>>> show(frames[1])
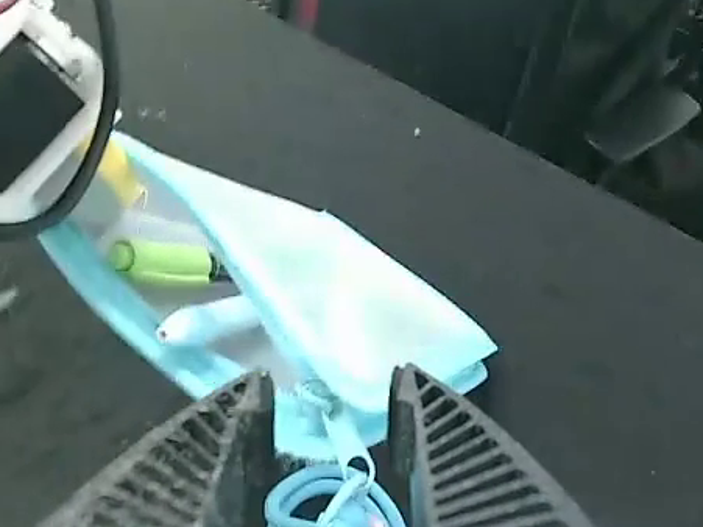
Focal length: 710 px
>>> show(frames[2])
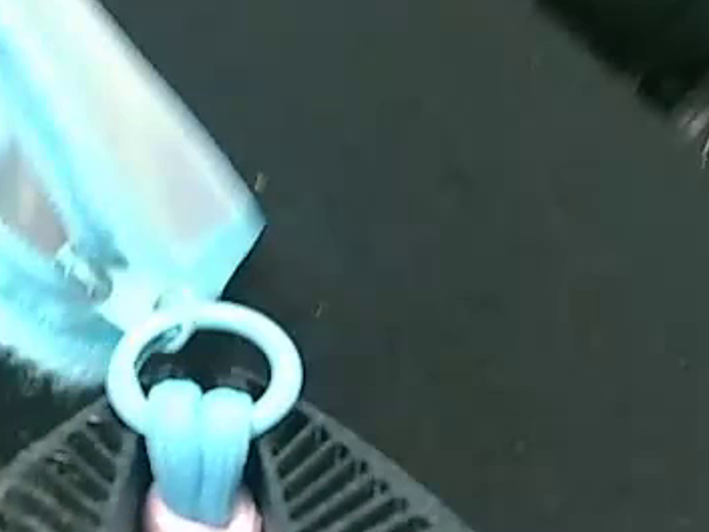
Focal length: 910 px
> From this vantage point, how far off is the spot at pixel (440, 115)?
394 millimeters
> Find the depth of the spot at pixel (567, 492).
333 millimeters
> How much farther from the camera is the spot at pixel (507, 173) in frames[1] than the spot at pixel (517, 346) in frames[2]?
103 millimeters
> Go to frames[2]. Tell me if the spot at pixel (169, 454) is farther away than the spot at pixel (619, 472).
no
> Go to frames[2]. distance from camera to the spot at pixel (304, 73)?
373 millimeters
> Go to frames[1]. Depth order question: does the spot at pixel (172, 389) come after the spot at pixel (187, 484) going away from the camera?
yes
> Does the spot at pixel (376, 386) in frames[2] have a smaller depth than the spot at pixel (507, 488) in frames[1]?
no
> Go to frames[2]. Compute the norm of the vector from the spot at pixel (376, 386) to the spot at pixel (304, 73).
135 millimeters
